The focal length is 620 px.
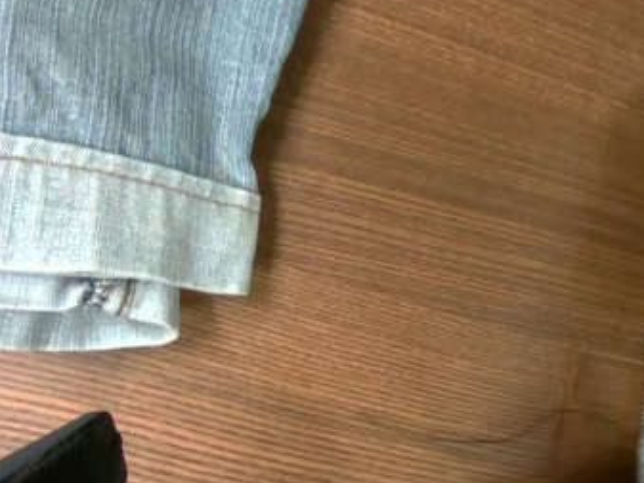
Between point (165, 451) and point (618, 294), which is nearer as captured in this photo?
point (165, 451)

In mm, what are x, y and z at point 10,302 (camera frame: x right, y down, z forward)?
(-80, 16, 177)

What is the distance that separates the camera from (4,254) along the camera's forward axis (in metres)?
0.172

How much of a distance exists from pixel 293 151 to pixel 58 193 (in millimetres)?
86

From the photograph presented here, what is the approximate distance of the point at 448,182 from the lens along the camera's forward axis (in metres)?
0.243

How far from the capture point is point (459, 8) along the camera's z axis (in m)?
0.252

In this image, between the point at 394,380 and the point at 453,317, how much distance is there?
33 mm

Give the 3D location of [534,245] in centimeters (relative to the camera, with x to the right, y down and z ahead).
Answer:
(8.7, 0.2, 24.6)

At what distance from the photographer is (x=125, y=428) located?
0.218m

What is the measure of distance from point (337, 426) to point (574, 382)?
9.8 cm

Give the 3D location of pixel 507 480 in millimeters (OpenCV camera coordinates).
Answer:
(72, 93, 234)

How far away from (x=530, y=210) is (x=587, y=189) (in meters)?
0.030

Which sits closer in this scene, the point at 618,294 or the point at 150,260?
the point at 150,260

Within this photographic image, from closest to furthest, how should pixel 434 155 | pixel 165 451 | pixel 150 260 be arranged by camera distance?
pixel 150 260, pixel 165 451, pixel 434 155

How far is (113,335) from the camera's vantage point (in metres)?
0.200

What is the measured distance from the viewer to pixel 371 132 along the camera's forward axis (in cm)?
24.1

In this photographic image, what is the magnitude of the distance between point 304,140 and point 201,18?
0.055 m

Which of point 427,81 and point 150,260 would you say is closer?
point 150,260

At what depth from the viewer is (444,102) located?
0.809ft

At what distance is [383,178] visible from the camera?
0.240 meters

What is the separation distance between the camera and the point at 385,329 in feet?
0.767

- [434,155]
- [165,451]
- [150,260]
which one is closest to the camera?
[150,260]

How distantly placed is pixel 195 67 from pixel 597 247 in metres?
0.173
